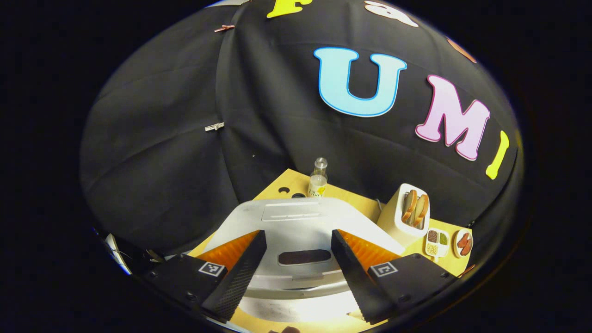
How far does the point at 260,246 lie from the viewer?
13.2 cm

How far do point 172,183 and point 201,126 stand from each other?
37.6cm

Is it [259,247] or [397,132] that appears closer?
[259,247]

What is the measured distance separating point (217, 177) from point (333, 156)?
0.698 m

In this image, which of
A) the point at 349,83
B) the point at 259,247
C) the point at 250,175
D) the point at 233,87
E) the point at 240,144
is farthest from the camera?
the point at 250,175

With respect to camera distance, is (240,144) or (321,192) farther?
(240,144)

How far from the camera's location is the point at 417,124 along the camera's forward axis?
371 mm

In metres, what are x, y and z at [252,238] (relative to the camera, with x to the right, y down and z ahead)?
(-0.045, 0.077, 0.128)

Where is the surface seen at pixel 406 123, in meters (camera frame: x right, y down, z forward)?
(0.387, -0.188, 0.395)

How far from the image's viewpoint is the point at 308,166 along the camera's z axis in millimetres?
677

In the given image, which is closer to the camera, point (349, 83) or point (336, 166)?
point (349, 83)

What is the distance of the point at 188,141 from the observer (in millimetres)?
584

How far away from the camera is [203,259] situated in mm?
77

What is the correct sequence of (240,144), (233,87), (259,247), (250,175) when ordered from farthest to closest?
(250,175)
(240,144)
(233,87)
(259,247)

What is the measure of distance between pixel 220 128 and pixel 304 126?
48.2 centimetres

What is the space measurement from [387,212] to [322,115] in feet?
1.517

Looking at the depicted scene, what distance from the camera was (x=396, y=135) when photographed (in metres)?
0.438

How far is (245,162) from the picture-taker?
32.88 inches

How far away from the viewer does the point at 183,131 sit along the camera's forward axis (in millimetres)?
540

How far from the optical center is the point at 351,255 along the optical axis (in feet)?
0.310

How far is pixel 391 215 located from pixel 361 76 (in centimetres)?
51.9

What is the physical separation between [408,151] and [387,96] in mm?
243

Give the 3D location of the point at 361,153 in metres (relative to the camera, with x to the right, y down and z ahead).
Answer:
(0.249, -0.076, 0.538)
